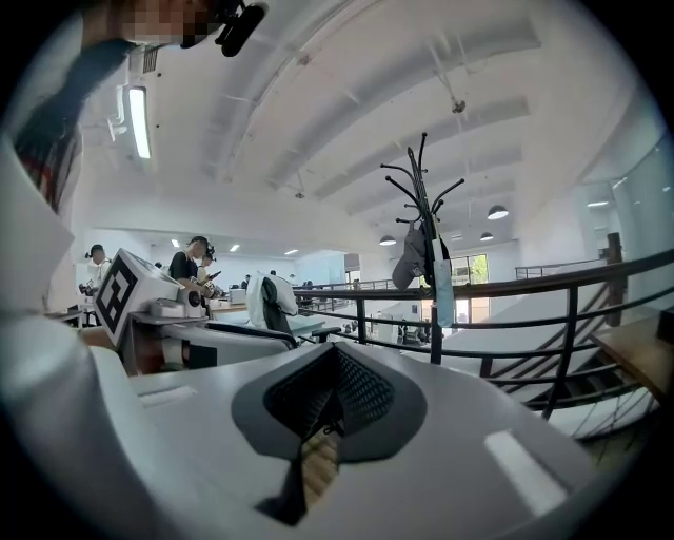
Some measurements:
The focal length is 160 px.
1. Which is at less depth: the surface at (365,131) or the grey garment at (411,258)?
grey garment at (411,258)
2. Is the pole at (436,342) less than 4 ft from the camera? Return a boolean.
True
3. How far off is the surface at (442,224) from whoever took this picture? Use feet. Number only.
17.6
4. Distance from the surface at (454,259) to the pole at (436,342)? Use feet. Number only.
23.3
5. Between the surface at (290,217) and the surface at (454,259), which is nearer the lens?
surface at (290,217)
6. Between the surface at (237,150) and the surface at (259,208), which is nearer the lens?
surface at (237,150)
7. If you stretched a string from the grey garment at (411,258) straight to the surface at (365,131), how long would it be? Use feet. Number only.
9.5
